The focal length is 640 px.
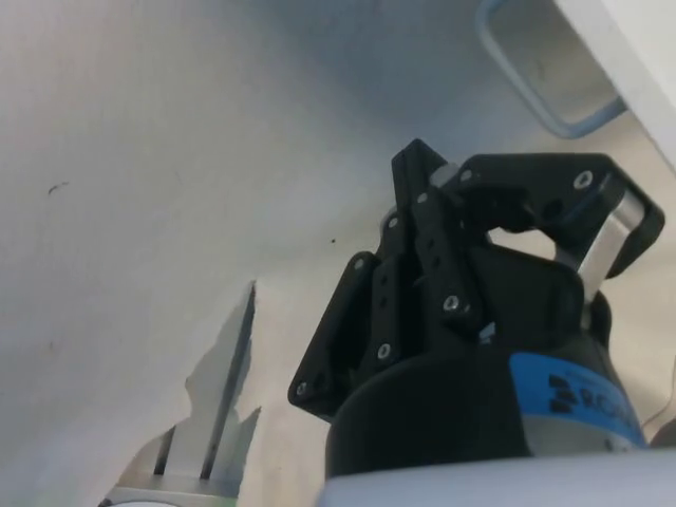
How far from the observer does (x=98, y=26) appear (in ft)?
1.322

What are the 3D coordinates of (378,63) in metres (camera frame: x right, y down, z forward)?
(0.026, -0.137, 0.440)

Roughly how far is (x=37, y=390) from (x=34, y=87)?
0.759 ft

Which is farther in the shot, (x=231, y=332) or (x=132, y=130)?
(x=231, y=332)

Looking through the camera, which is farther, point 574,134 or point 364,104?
point 574,134

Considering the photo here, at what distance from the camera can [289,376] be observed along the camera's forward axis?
53.0 centimetres

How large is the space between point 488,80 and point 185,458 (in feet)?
1.282

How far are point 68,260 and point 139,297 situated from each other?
56 mm

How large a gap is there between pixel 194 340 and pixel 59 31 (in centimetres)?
23.7

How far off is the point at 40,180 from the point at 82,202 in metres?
0.030

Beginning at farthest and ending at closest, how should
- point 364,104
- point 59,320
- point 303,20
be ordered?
point 59,320 > point 364,104 > point 303,20

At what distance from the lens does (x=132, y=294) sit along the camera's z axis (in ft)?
1.578

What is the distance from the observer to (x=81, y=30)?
402 millimetres

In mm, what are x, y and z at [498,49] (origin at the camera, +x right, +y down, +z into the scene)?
(109, -149, 448)

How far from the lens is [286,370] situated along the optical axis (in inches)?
20.78

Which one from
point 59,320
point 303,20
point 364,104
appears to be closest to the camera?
point 303,20

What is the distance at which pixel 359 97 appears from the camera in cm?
44.8

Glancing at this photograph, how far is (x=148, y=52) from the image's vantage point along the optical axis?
414 millimetres

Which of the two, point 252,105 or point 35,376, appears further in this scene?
point 35,376

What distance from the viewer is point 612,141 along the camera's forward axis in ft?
1.616

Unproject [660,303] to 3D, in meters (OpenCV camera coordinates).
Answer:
(0.278, 0.034, 0.563)

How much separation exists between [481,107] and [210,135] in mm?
193

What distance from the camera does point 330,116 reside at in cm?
45.0
